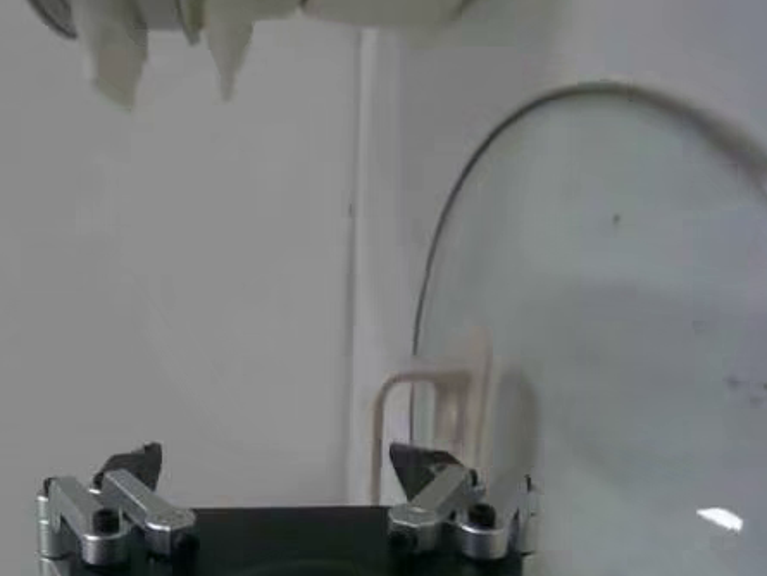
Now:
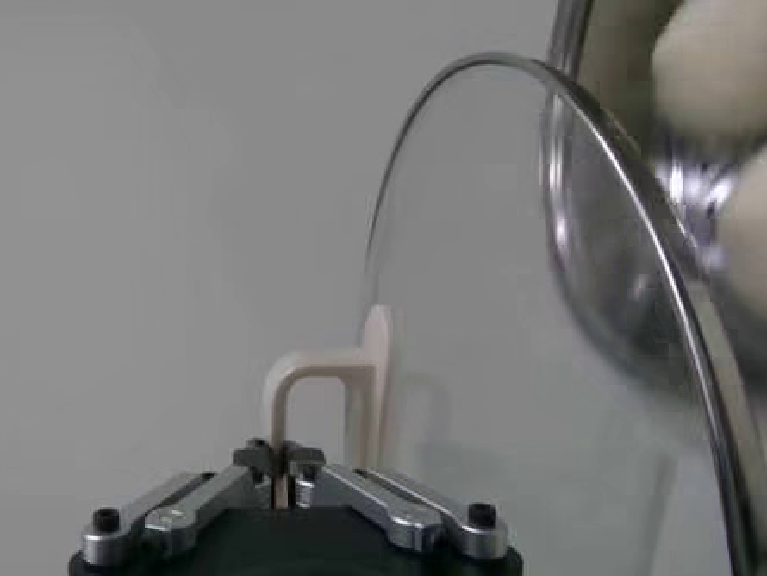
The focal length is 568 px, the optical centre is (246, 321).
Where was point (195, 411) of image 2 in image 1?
out of view
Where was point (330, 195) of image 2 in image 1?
[21, 63]
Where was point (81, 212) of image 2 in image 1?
out of view
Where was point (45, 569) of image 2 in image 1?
out of view
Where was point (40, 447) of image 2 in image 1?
out of view
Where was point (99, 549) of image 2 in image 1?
on the gripper
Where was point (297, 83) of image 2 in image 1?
out of view
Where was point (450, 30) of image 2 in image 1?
out of view
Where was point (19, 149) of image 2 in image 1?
out of view
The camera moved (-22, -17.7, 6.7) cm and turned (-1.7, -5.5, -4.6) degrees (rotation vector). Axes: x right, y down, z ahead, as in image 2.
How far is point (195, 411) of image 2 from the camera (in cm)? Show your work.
In image 1: out of view, so can't triangulate
Estimated depth ~ 55.1 cm
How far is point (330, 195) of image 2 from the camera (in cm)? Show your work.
In image 1: (21, 63)
Lens distortion: small
With the camera's turn undone = (21, 63) rotated by (1.7, 5.5, 4.6) degrees = (101, 36)
Parallax in x = 101 - 330 = -229 px
Pixels from centre = 101 - 246 = -145 px
Depth = (focal length * move right - pixels from centre * move ahead) / parallax = (568 * (-22) - (-145) * 6.7) / (-229) = (-12496 - (-971.5)) / (-229) = -11524.5 / (-229) = 50.3 cm
